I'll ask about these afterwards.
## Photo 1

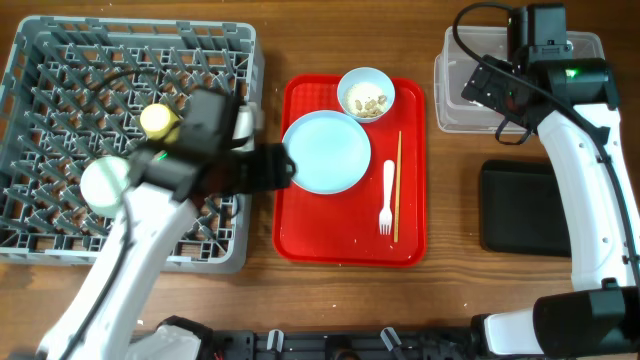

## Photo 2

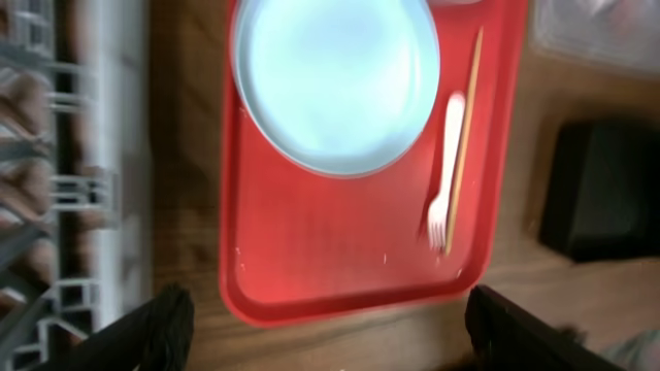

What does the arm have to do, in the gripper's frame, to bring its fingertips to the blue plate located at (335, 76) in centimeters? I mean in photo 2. right by 0.5, up by 3.0, forward by 23.1
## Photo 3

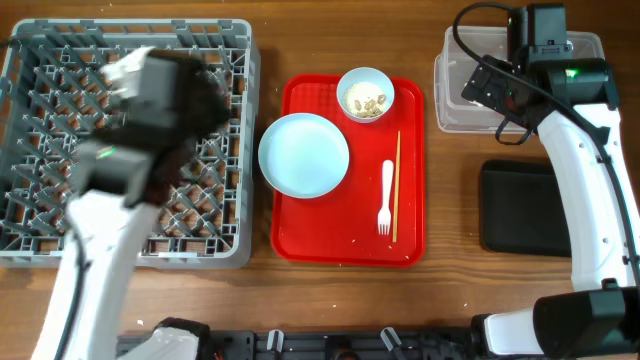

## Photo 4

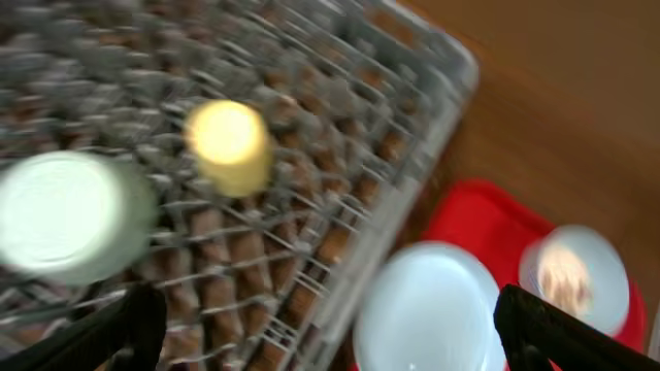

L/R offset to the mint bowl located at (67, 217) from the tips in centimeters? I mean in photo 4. left by 19.9
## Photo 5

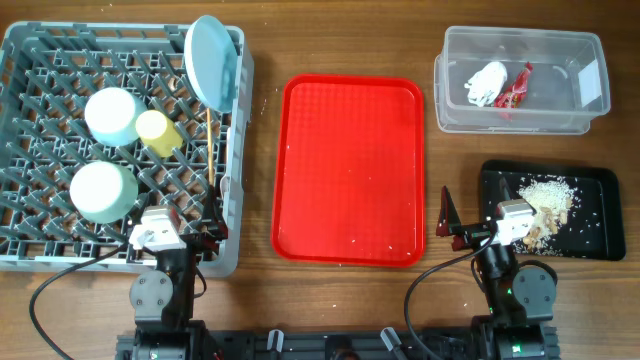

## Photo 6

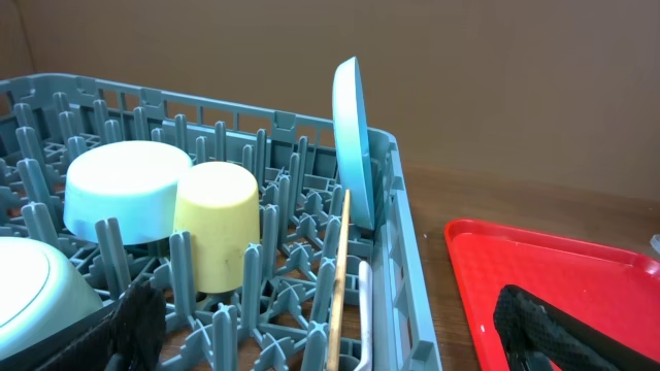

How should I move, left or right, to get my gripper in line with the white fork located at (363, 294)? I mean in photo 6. right
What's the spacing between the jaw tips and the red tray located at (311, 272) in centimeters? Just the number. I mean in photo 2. 22.0
